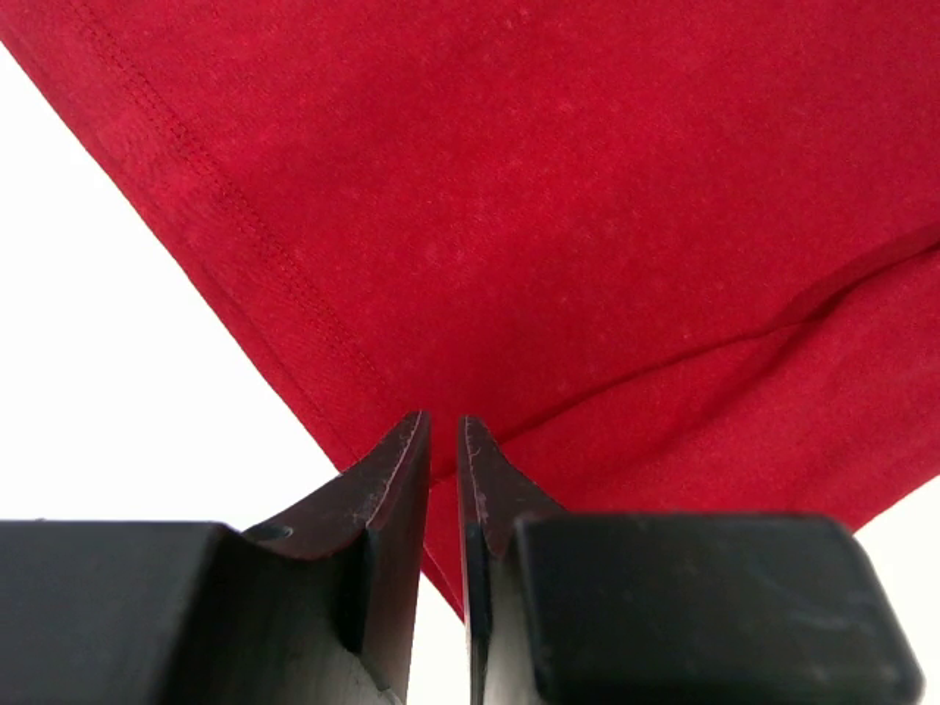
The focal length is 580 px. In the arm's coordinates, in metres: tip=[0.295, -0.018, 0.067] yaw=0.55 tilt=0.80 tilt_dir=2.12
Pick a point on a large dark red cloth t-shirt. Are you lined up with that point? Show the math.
Large dark red cloth t-shirt: at (632, 234)
Spot straight below the gripper: (450, 399)
Error right in the picture ≈ 0.062 m
Error up in the picture ≈ 0.057 m
Picture right, in the arm's axes = (cos(yaw), sin(yaw)) = (cos(0.55), sin(0.55)) = (0.853, 0.523)
Picture up, in the arm's axes = (-sin(yaw), cos(yaw)) = (-0.523, 0.853)
Move = error right × picture right + error up × picture up = 0.062 × (0.853, 0.523) + 0.057 × (-0.523, 0.853) = (0.023, 0.081) m
New position = tip + move = (0.295, -0.018) + (0.023, 0.081) = (0.318, 0.063) m
Distance to move = √(0.023² + 0.081²) = 0.084 m
Lined up (within 0.02 m)? 0.084 ≥ 0.02, so no
